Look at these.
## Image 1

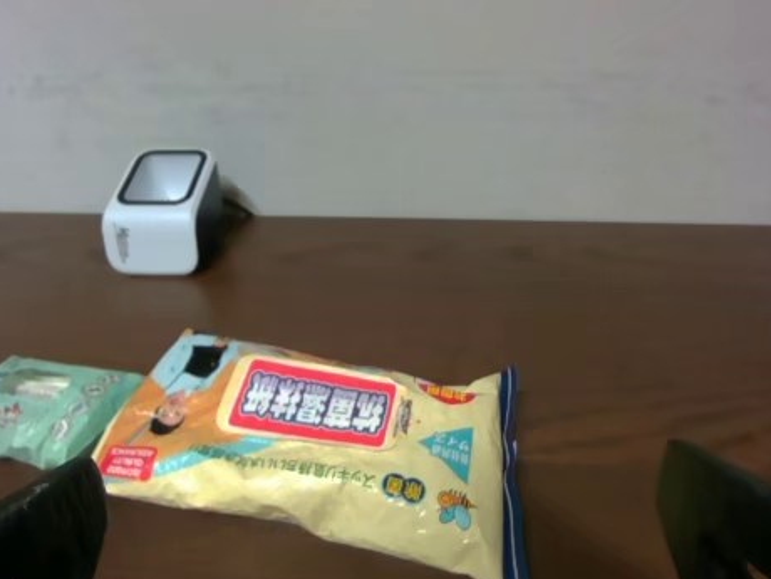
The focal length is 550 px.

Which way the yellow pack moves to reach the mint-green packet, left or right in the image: left.
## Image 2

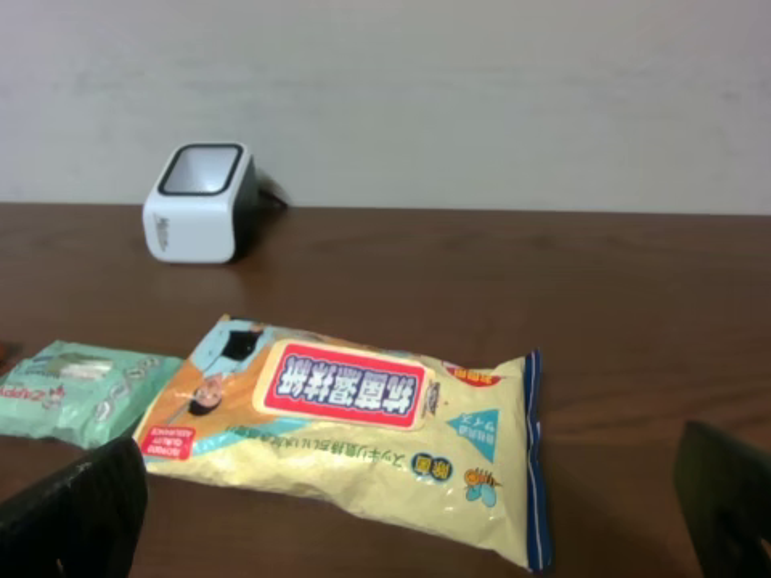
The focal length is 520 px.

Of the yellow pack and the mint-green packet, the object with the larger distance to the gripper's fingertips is the mint-green packet.
